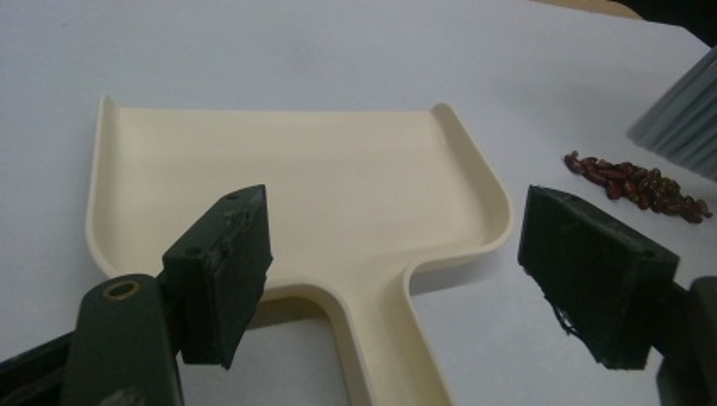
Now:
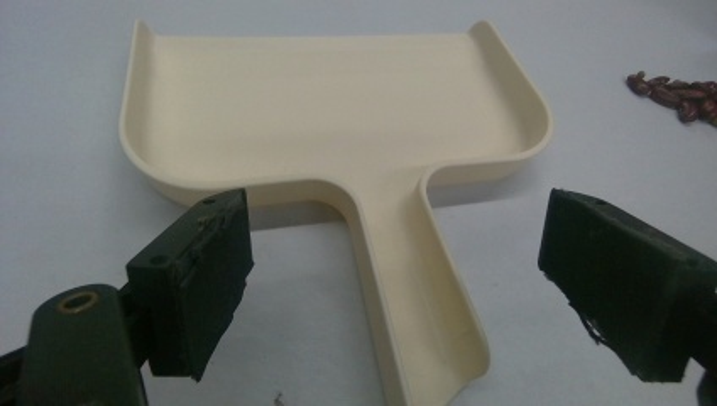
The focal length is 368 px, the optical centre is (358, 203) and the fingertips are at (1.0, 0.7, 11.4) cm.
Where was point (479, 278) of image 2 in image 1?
[455, 368]
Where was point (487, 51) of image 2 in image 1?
[449, 133]
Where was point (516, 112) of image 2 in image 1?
[479, 197]
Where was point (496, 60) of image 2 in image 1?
[458, 142]
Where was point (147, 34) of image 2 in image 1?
[112, 106]
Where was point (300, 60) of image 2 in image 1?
[272, 136]
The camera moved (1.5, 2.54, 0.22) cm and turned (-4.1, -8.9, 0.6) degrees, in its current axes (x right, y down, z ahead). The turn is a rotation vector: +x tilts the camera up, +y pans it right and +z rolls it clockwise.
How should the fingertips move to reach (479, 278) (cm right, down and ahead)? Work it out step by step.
Same point in image 1: (455, 368)
Lens distortion: small
Without the rotation = (455, 368) rotated by (4.1, 8.9, -0.6) degrees = (517, 344)
Disparity in y = 344 − 278 = 66 px
Pixels from centre = 344 − 203 = 141 px
Depth = (focal length × move down − pixels from centre × move ahead) / disparity = (368 × 2.54 − 141 × 0.22) / 66 = (934.72 − 31.02) / 66 = 903.7 / 66 = 13.7 cm
Right of the camera = (x − centre x) × depth / focal length = (479 − 358) × 13.7 / 368 = 4.5 cm
Down from the camera = (y − centre y) × depth / focal length = (278 − 203) × 13.7 / 368 = 2.8 cm
Offset = (right, down, depth) − fingertips = (4.5, 2.8, 13.7) − (1.0, 0.7, 11.4) = (3.5, 2.1, 2.3) cm
Would the fingertips close on that exact spot? no
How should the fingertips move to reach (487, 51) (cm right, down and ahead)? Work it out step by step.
Same point in image 1: (449, 133)
Lens distortion: small
Without the rotation = (449, 133) rotated by (4.1, 8.9, -0.6) degrees = (514, 99)
Disparity in y = 99 − 51 = 48 px
Pixels from centre = 99 − 203 = -104 px
Depth = (focal length × move down − pixels from centre × move ahead) / disparity = (368 × 2.54 − (-104) × 0.22) / 48 = (934.72 − (-22.88)) / 48 = 957.6 / 48 = 19.9 cm
Right of the camera = (x − centre x) × depth / focal length = (487 − 358) × 19.9 / 368 = 7.0 cm
Down from the camera = (y − centre y) × depth / focal length = (51 − 203) × 19.9 / 368 = -8.2 cm
Offset = (right, down, depth) − fingertips = (7.0, -8.2, 19.9) − (1.0, 0.7, 11.4) = (6.0, -8.9, 8.5) cm
Would the fingertips close on that exact spot? no
